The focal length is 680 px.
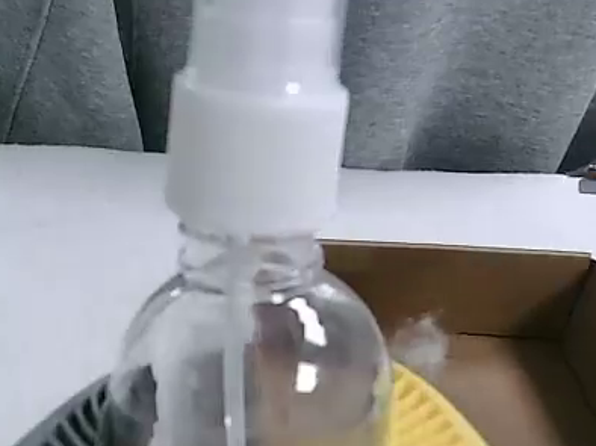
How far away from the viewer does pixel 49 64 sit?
0.426m

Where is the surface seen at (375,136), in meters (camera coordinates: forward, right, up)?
(0.456, 0.050, 0.056)

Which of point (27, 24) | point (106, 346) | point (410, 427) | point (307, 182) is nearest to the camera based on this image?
point (307, 182)

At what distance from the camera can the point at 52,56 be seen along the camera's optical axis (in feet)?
1.388

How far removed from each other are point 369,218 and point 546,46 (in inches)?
6.31

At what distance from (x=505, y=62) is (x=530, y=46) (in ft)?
0.054

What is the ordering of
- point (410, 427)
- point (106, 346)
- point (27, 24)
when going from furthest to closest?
point (27, 24), point (106, 346), point (410, 427)

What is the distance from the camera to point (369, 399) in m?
0.094

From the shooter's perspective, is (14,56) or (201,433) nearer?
(201,433)

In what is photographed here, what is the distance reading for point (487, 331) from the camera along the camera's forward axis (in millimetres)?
333

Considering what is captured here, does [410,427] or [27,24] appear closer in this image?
[410,427]

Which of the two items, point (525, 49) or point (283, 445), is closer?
point (283, 445)

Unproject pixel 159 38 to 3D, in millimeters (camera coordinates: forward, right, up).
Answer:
(432, -88, 117)

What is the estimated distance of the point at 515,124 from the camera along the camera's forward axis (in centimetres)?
48.1

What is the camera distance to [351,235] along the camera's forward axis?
0.394m

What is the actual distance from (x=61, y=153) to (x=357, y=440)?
1.206 ft

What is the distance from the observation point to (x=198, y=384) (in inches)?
3.45

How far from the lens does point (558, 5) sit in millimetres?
437

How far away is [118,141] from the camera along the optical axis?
458mm

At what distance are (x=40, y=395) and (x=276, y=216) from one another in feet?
0.754

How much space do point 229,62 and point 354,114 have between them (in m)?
0.374

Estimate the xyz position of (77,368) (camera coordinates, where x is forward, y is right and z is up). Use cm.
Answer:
(28.7, -9.5, -6.3)

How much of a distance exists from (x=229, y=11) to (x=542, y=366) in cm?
28.9
